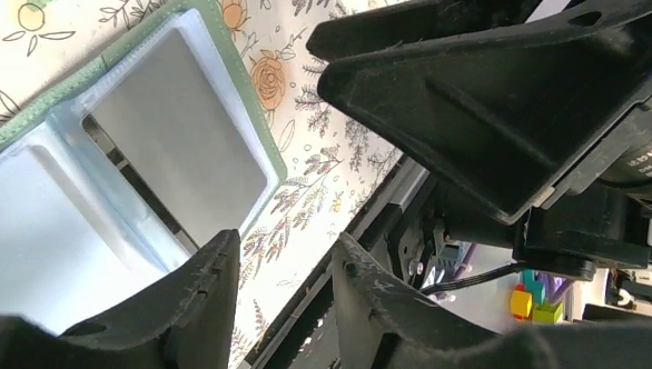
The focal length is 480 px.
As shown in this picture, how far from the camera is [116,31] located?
0.163 m

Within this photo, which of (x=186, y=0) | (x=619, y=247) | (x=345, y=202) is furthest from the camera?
(x=619, y=247)

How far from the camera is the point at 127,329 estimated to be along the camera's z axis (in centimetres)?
7.0

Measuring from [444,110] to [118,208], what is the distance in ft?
0.378

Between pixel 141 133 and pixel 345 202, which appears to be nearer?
pixel 141 133

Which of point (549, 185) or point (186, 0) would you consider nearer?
point (549, 185)

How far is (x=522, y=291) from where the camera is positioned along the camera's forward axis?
0.768 metres

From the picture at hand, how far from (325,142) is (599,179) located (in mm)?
140

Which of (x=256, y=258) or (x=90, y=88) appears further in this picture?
(x=256, y=258)

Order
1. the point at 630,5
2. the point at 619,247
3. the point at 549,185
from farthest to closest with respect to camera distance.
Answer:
the point at 619,247, the point at 549,185, the point at 630,5

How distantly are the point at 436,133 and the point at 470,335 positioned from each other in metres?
0.097

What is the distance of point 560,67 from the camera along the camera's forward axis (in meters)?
0.148

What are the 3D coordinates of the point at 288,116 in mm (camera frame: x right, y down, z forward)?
(-20, -36, 251)

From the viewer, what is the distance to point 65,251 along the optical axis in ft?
0.484

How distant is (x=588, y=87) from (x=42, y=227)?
0.565ft

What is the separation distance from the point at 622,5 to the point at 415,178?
0.258 meters

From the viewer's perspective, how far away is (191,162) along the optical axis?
0.184 m

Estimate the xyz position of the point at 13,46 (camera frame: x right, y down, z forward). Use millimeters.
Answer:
(-93, -41, 135)

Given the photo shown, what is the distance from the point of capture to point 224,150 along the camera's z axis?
19.8 cm

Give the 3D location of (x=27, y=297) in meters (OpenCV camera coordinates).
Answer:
(-0.091, 0.034, 0.138)

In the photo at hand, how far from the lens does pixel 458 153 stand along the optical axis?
0.164m

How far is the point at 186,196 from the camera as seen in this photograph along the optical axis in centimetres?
18.5
